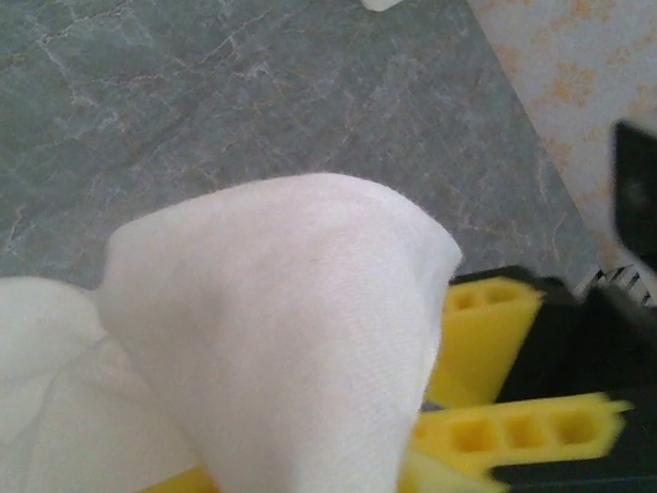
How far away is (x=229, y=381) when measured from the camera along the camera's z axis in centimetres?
6.4

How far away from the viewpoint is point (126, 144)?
1.010ft

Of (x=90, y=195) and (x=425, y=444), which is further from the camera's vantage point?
(x=90, y=195)

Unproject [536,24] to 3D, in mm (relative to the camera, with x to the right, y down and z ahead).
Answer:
(258, -276, 625)

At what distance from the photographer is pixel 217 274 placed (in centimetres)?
7.0

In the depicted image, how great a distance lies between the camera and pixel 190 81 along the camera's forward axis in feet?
1.146

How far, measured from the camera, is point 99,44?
317mm

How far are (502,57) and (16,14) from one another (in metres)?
0.576

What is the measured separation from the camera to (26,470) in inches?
8.40

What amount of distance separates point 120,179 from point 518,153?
0.451 m

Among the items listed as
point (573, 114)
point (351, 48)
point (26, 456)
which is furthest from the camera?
point (573, 114)

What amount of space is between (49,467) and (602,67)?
67.1cm

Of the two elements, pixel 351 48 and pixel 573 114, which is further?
pixel 573 114

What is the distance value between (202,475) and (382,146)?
403 millimetres

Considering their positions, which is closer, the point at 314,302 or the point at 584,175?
the point at 314,302

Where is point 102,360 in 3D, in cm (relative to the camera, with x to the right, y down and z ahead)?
(-11.8, 6.0, 24.4)

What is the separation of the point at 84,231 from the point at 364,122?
261mm

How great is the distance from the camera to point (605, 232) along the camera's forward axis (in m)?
0.664

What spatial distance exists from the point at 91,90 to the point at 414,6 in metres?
0.376

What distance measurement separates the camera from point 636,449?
11.1cm

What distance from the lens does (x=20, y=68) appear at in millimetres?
283

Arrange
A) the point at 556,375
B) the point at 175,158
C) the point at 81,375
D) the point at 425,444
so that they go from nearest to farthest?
the point at 425,444 < the point at 556,375 < the point at 81,375 < the point at 175,158

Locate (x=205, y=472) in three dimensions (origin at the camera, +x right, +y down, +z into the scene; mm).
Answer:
(-18, 33, 69)
